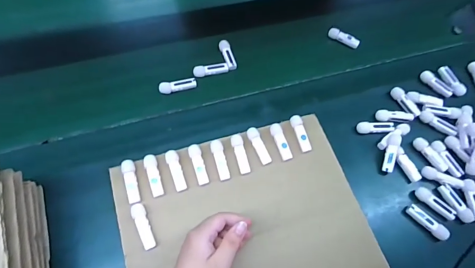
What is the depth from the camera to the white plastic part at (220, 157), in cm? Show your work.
Opposite edges: (214, 140), (226, 179)
True size across the line of sight ≈ 6.5 cm
Apparent size = sqrt((226 - 214)^2 + (179 - 140)^2) = 41 px
Focal length ≈ 300 px
Depth = focal length * true size / apparent size = 300 * 6.5 / 41 = 47.6 cm
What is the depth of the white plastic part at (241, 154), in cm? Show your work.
Opposite edges: (235, 134), (245, 174)
True size across the line of sight ≈ 6.6 cm
Apparent size = sqrt((245 - 235)^2 + (174 - 134)^2) = 41 px
Depth = focal length * true size / apparent size = 300 * 6.6 / 41 = 48.3 cm
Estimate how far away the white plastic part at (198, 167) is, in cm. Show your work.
Opposite edges: (192, 144), (205, 184)
True size across the line of sight ≈ 6.5 cm
Apparent size = sqrt((205 - 192)^2 + (184 - 144)^2) = 42 px
Depth = focal length * true size / apparent size = 300 * 6.5 / 42 = 46.4 cm
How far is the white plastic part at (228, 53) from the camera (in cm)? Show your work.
Opposite edges: (222, 39), (232, 70)
True size across the line of sight ≈ 6.2 cm
Apparent size = sqrt((232 - 222)^2 + (70 - 39)^2) = 33 px
Depth = focal length * true size / apparent size = 300 * 6.2 / 33 = 56.4 cm
